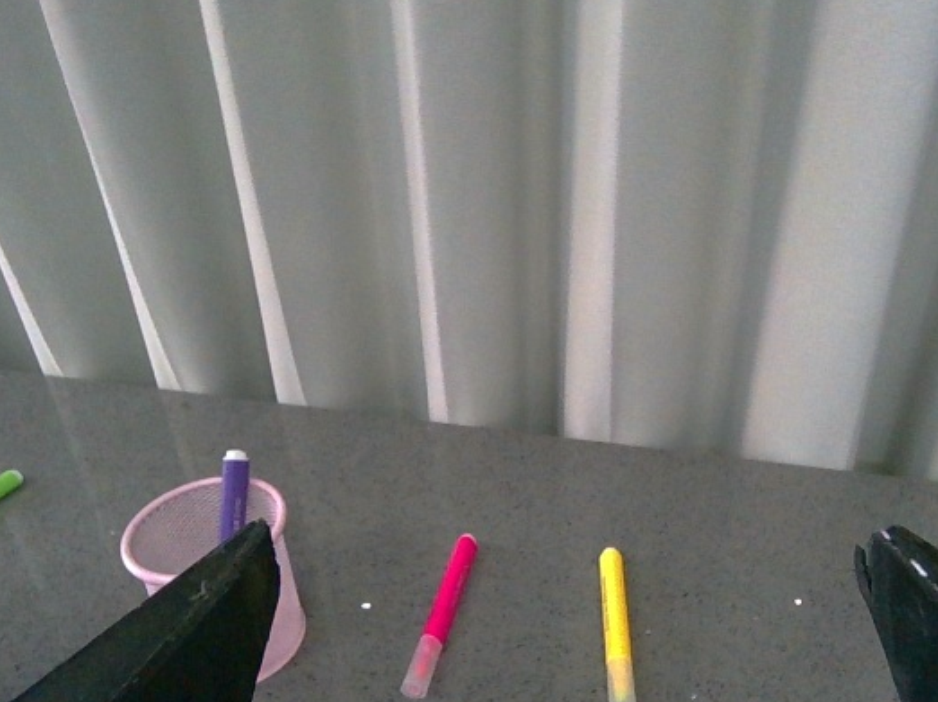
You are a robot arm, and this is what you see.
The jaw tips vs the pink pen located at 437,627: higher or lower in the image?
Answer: In the image, the jaw tips appear higher than the pink pen located at 437,627.
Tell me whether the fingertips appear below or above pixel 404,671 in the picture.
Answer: The fingertips appear above pixel 404,671 in the picture.
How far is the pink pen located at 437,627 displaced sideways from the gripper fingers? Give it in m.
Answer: I'd say 0.049 m left.
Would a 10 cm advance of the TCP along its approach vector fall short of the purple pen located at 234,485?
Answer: yes
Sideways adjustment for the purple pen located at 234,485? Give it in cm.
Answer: Approximately 15.6 cm left.
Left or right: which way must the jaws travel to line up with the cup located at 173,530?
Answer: Going by the photo, left.
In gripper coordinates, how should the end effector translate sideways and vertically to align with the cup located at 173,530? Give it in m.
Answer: It's 0.207 m left and 0.224 m down.
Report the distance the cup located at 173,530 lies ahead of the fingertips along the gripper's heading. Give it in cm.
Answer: 25.4 cm in the pointing direction.
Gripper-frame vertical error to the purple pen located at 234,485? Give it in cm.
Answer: The gripper should go 17.7 cm down.
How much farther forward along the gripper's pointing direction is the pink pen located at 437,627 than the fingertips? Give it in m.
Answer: 0.244 m in the pointing direction.
